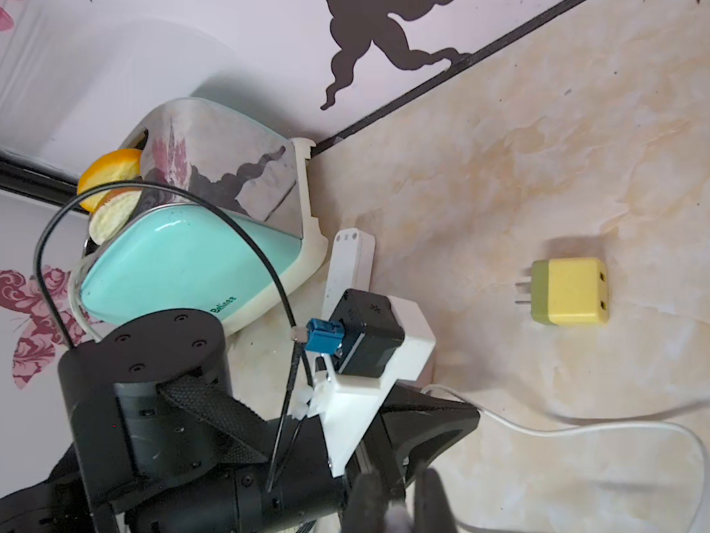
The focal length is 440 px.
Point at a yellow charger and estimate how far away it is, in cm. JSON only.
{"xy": [570, 282], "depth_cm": 30.4}
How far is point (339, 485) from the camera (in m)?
0.254
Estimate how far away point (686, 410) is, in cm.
26.4
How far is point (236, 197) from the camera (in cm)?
45.2
